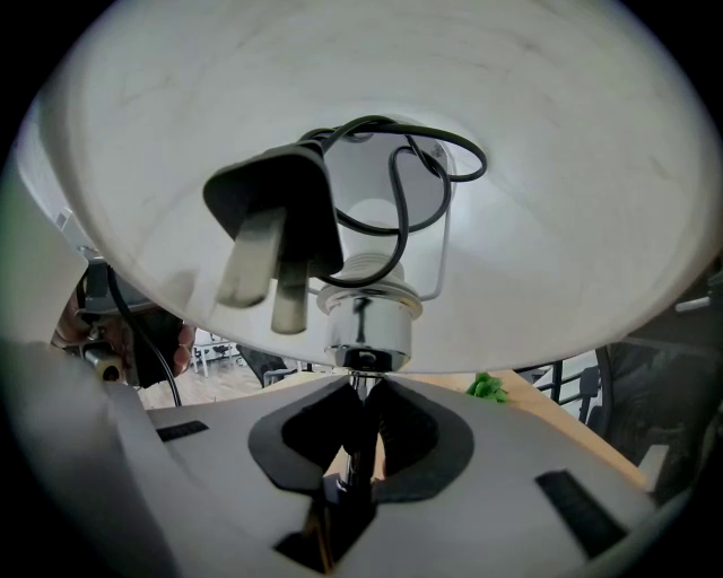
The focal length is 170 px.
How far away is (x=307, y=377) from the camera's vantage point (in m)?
0.99

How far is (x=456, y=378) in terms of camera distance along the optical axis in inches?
27.03

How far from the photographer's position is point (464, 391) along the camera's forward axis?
561 mm

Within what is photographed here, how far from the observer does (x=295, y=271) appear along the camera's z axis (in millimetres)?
88

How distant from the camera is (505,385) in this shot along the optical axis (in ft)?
1.66
